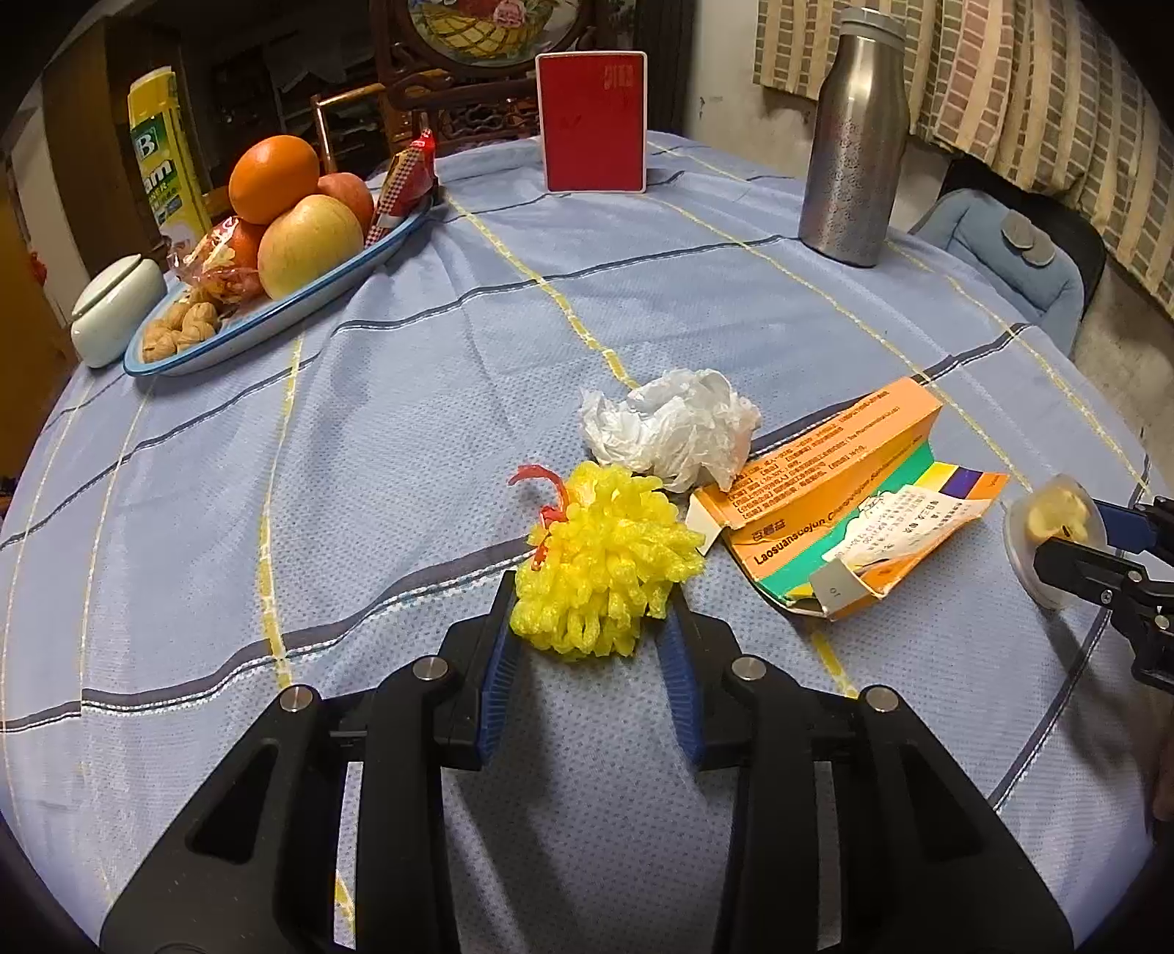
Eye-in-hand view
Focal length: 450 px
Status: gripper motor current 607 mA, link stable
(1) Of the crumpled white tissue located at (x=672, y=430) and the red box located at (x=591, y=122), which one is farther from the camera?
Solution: red box
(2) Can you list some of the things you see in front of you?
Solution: Fruit, walnuts, a metal bottle, a torn box, crumpled white plastic and a yellow bundle
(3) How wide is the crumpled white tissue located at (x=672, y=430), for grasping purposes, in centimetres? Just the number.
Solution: 5.6
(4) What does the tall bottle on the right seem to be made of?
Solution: It looks like it's made of brushed metal, probably stainless steel.
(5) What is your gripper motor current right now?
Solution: 607 mA
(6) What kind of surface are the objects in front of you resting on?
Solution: They are on a table covered with a light blue cloth that has dark and yellow stripes.
